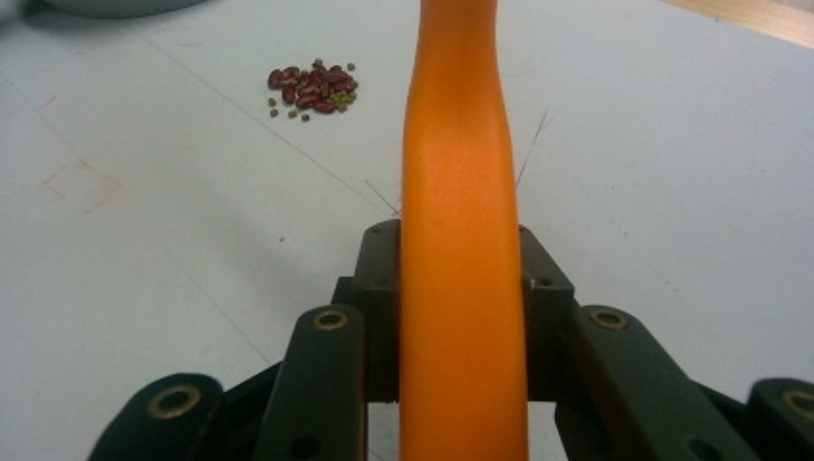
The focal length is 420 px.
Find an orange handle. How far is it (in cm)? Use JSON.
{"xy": [461, 392], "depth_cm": 7.1}
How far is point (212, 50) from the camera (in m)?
0.312
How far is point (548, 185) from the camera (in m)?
0.232
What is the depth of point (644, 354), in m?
0.062
